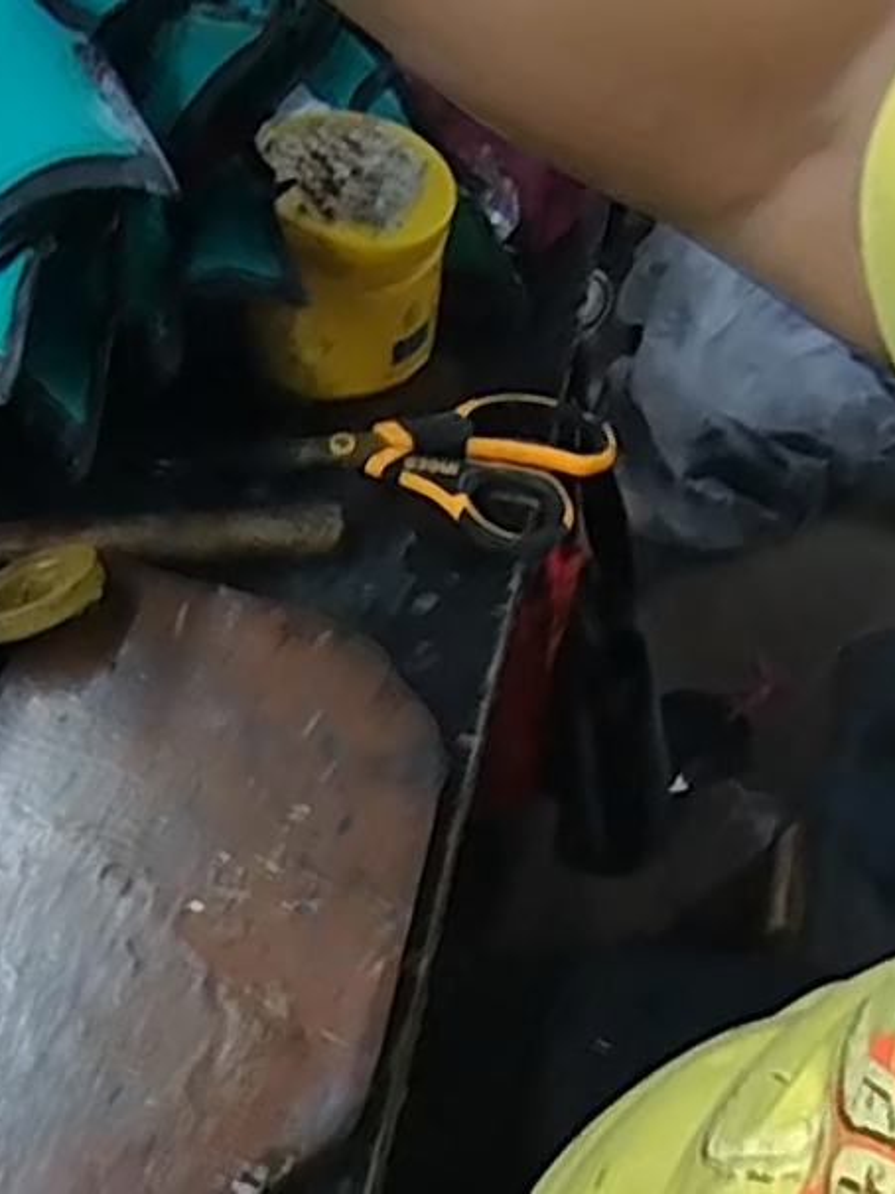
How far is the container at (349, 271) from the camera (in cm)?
55.0
